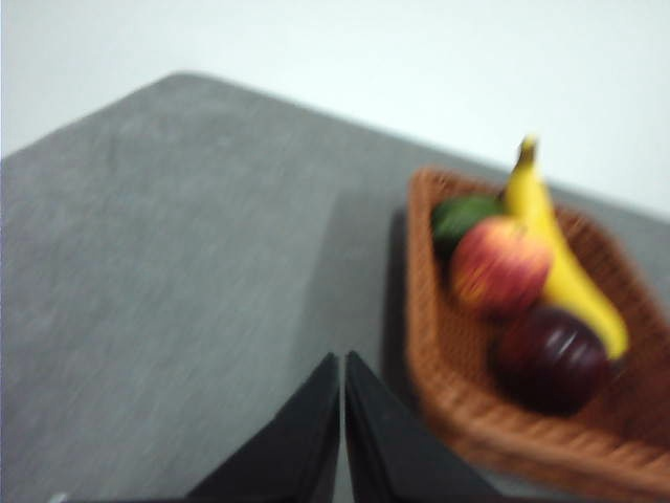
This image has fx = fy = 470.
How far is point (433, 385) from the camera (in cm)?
22.3
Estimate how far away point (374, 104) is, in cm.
70.6
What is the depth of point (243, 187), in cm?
46.0
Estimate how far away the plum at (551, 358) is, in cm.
28.0
